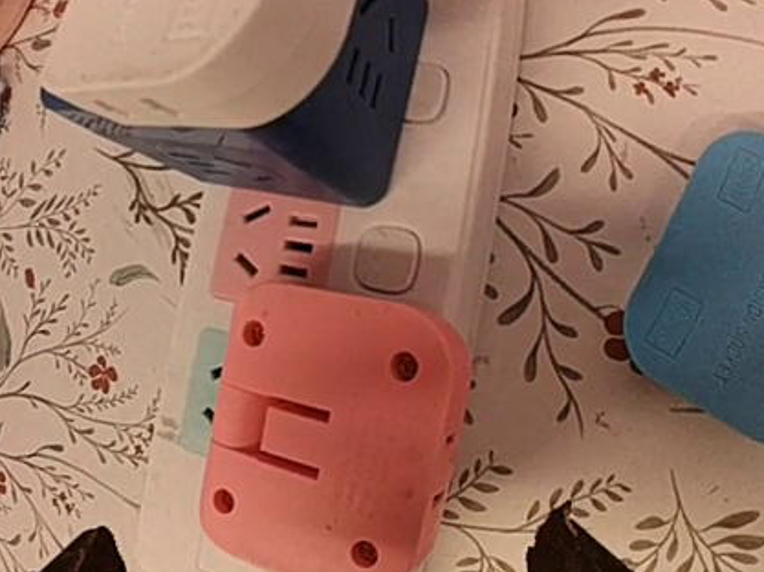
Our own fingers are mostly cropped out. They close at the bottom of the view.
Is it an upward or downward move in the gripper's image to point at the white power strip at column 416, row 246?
up
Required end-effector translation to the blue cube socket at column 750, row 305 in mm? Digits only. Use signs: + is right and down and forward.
[96, -24, 38]
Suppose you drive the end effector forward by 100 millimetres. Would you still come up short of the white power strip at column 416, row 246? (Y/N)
N.
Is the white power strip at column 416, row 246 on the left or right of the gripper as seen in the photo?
right
